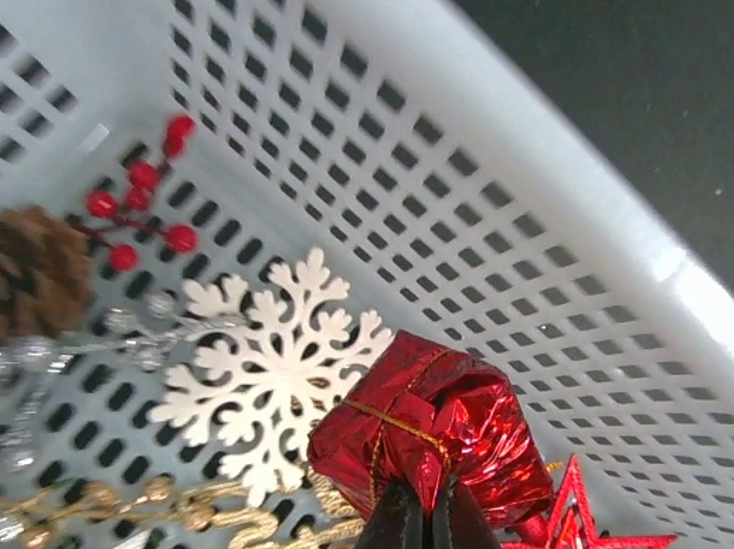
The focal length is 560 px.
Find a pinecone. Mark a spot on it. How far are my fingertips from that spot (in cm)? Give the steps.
Where the fingertips would meet: at (432, 512), depth ≈ 9.6 cm
Pinecone: at (23, 268), depth ≈ 14.7 cm
Forward = object depth − fingertip depth = 14.7 − 9.6 = 5.1 cm
Right of the fingertips ≈ -10.9 cm
Down from the fingertips ≈ -4.7 cm
Straight-line distance = √(forward² + right² + down²) = √(5.1² + (-10.9)² + (-4.7)²) = 12.9 cm
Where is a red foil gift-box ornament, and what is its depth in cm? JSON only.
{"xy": [439, 423], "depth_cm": 9.2}
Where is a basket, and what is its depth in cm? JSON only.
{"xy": [611, 261], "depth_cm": 12.0}
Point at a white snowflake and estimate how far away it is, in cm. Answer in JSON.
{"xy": [264, 374], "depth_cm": 18.8}
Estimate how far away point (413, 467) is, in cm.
8.7
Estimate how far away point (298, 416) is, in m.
0.19
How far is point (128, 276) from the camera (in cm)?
17.9
